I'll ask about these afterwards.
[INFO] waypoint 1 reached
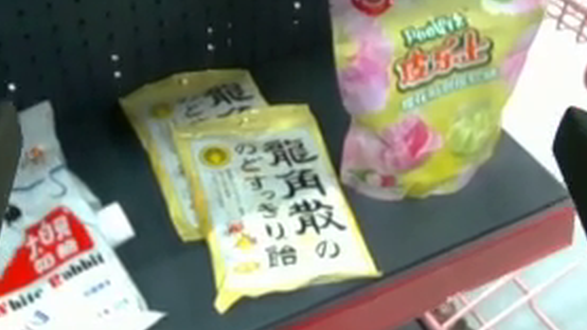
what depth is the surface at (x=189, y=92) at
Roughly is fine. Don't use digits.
Twenty-seven inches.
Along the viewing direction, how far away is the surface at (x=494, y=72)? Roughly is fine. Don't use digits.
Twenty-two inches.
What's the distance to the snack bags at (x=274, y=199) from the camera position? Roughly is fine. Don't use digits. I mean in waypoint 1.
Twenty-three inches.
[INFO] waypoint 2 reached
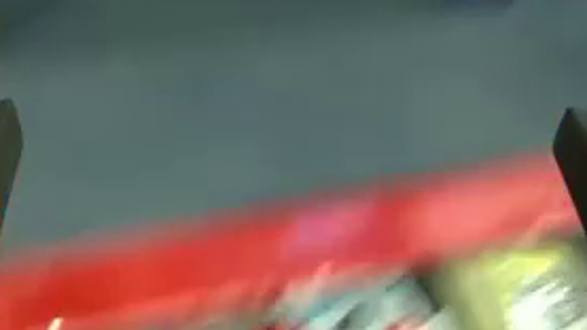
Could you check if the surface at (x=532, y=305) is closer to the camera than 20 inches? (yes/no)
No.
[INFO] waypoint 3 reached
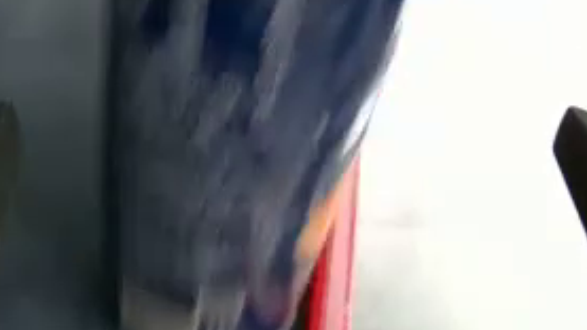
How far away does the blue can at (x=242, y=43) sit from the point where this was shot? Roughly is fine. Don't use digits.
Five inches.
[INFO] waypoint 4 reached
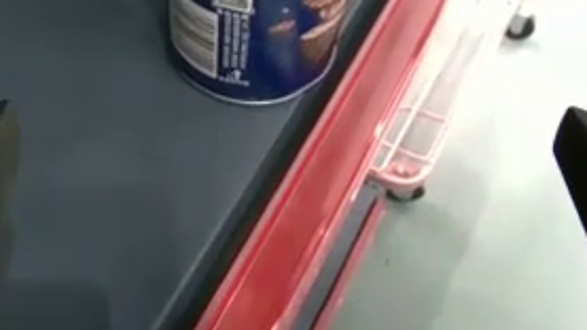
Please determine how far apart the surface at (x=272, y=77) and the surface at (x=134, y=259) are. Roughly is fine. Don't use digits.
Three inches.
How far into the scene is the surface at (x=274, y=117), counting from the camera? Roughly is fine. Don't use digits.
Ten inches.
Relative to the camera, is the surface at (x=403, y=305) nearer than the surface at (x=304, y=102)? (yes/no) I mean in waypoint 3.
No.
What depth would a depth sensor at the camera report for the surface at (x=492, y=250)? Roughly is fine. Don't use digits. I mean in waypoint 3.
Fifty-four inches.
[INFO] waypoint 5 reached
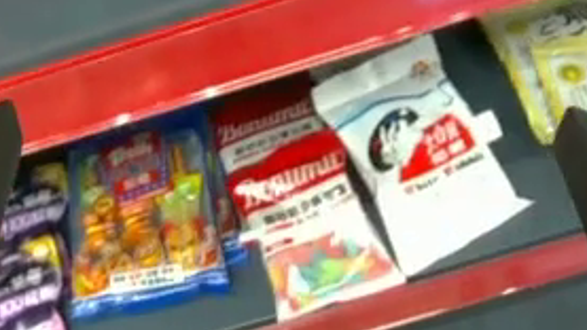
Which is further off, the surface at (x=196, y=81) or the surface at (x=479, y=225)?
The surface at (x=479, y=225).
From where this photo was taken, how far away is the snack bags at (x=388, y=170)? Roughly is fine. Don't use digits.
Twenty-seven inches.
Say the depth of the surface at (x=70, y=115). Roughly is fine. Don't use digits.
Thirteen inches.
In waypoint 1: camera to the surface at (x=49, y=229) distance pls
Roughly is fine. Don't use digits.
Twenty inches.
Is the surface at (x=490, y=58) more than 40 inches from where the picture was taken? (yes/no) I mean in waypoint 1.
No.
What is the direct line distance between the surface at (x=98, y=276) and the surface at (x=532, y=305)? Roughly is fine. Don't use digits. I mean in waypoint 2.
Twenty-four inches.
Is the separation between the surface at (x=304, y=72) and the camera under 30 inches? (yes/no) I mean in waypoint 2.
Yes.
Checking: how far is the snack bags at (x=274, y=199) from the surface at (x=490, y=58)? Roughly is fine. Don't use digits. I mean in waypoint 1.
Eight inches.
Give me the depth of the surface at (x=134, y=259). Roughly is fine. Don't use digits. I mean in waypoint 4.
Nine inches.
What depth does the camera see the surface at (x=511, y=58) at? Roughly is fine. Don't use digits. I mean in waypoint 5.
Thirty inches.
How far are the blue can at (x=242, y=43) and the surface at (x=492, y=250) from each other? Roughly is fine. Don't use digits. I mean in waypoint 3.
Fifty-three inches.
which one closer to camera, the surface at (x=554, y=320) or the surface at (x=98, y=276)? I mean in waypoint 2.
The surface at (x=98, y=276).
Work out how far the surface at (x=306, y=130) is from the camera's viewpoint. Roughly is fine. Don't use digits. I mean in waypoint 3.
Five inches.
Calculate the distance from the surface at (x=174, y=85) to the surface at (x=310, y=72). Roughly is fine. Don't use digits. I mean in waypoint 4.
Two inches.
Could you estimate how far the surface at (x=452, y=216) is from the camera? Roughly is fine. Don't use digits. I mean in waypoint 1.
Twenty-four inches.
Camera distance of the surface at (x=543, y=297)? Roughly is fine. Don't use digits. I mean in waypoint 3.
Fifty-three inches.
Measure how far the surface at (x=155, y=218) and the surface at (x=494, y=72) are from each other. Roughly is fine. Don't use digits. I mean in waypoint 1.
Twelve inches.
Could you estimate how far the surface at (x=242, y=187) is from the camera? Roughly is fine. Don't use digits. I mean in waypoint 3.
Six inches.
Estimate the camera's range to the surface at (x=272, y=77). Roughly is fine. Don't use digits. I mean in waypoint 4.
Ten inches.
